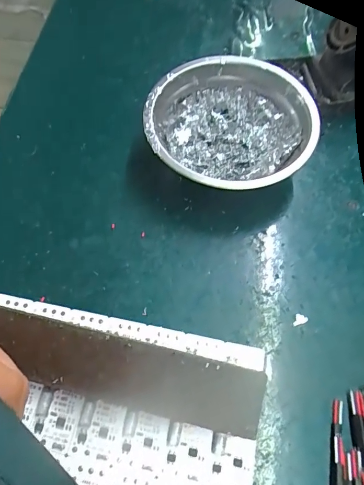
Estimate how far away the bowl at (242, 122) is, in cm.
29.4
